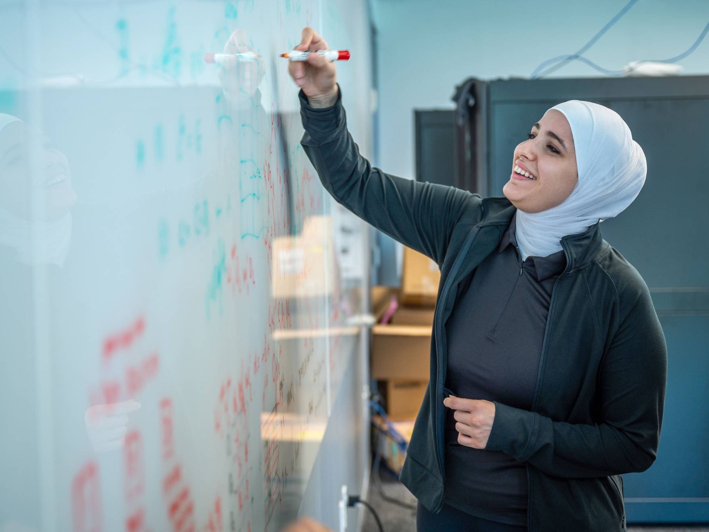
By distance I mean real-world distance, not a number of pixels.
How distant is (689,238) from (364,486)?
1626mm

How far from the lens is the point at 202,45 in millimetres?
523

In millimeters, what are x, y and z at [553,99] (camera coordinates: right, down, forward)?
(736, -615, 2252)

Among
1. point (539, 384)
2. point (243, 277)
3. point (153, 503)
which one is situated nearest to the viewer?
point (153, 503)

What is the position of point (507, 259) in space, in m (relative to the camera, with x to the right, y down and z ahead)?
(0.28, -0.01, 1.12)

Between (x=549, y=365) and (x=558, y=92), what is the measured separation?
1504 millimetres

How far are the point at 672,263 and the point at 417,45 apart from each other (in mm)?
2573

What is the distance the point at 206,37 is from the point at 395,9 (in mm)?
4008

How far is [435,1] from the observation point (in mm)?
4209

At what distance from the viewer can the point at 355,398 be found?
2233 mm

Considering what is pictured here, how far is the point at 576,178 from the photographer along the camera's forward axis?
1.08m

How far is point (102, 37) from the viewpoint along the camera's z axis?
1.14 ft

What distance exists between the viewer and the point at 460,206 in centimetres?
116

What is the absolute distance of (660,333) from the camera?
1.07 meters

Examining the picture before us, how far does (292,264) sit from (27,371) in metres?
0.66

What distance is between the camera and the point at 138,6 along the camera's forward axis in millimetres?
398

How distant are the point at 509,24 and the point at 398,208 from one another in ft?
11.7

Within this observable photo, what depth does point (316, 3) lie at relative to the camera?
3.85ft

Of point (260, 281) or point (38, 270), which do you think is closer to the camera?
point (38, 270)

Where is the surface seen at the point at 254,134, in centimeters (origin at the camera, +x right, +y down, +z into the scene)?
(-12, -15, 70)

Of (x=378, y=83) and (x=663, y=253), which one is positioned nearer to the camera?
(x=663, y=253)

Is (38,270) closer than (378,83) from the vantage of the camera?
Yes

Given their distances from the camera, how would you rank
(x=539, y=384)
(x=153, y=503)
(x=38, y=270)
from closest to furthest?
(x=38, y=270)
(x=153, y=503)
(x=539, y=384)
